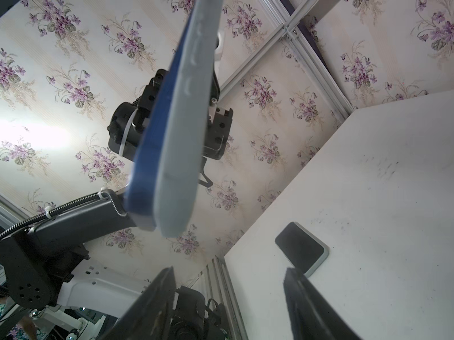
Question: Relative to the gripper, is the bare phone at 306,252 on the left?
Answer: No.

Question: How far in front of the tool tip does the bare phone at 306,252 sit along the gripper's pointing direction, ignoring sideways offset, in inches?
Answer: 9 inches.

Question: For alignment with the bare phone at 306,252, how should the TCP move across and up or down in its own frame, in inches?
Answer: 7 inches to the right, then 10 inches down.

